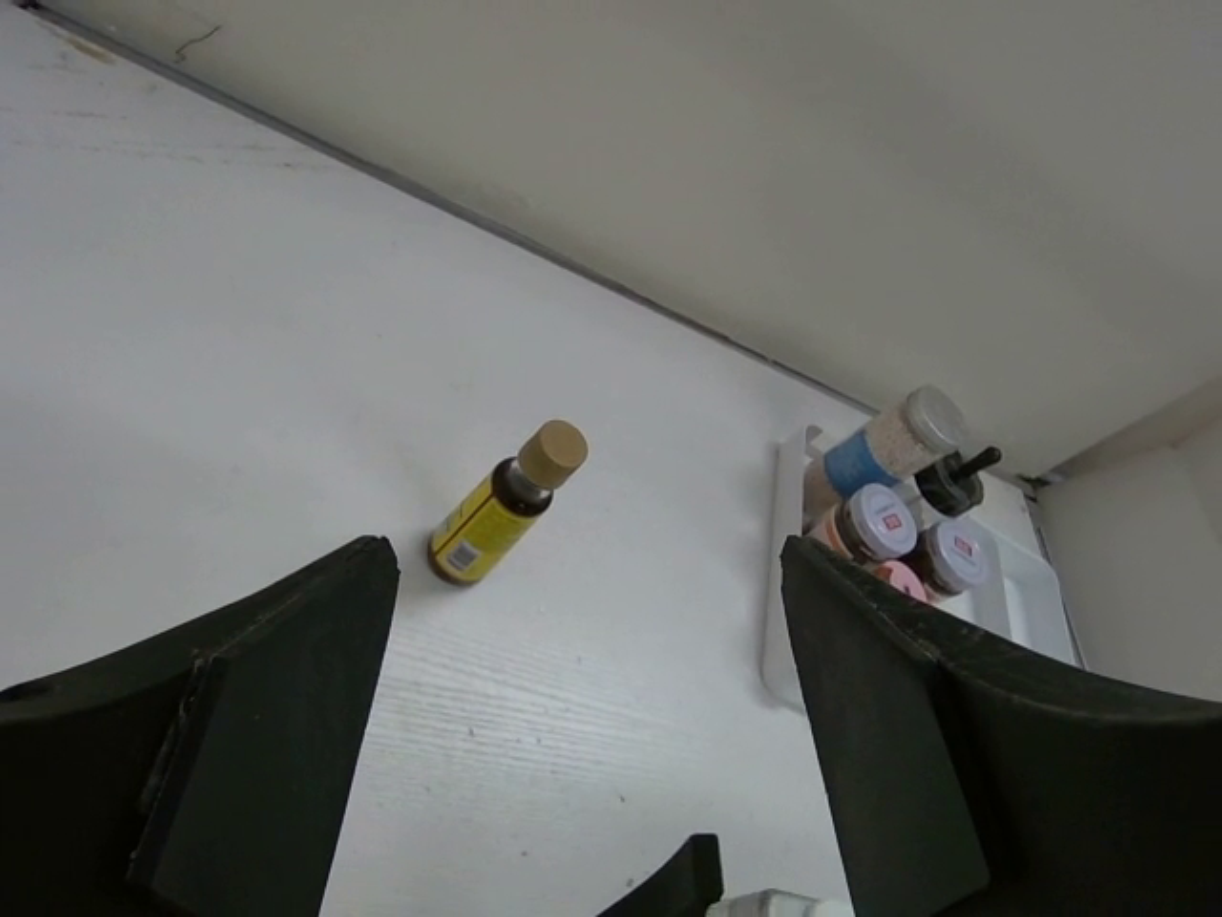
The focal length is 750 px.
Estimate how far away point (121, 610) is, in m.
0.371
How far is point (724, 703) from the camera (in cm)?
53.9
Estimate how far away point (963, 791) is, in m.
0.077
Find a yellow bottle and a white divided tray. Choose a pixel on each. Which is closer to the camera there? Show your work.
Yellow bottle: at (510, 497), depth ~ 39.8 cm
White divided tray: at (1007, 610), depth ~ 73.2 cm
Depths: 39.8 < 73.2
Closer: yellow bottle
